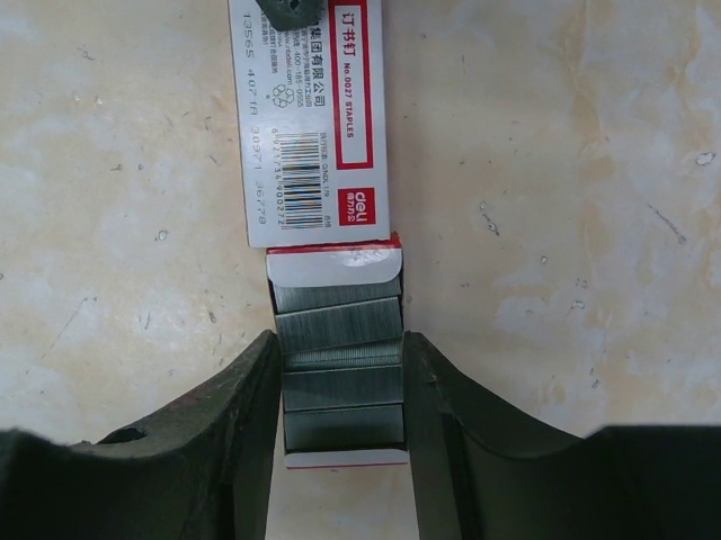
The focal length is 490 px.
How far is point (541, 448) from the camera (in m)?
0.063
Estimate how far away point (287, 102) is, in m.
0.126
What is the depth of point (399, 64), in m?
0.138
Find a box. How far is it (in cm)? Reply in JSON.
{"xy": [308, 72], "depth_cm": 12.5}
